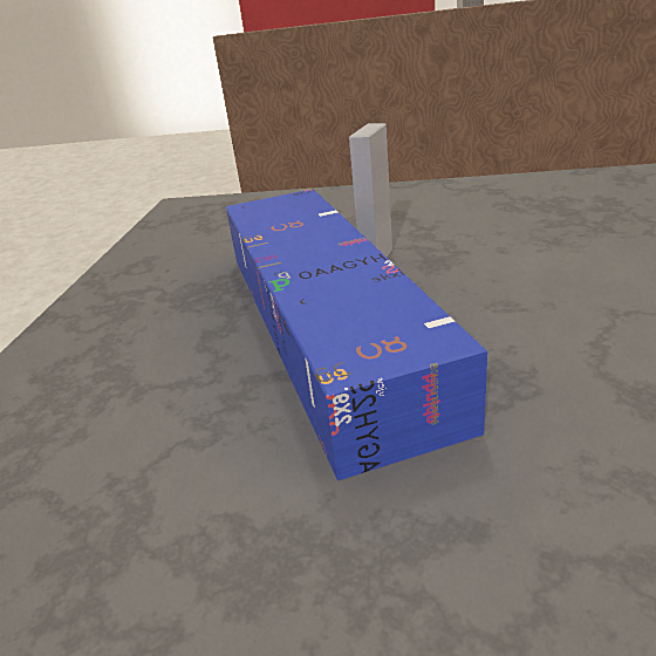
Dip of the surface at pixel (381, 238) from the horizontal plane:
90 degrees
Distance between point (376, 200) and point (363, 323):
5.1 inches
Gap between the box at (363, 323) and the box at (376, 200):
0.4 inches
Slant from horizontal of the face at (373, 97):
90 degrees
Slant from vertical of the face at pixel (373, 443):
0 degrees
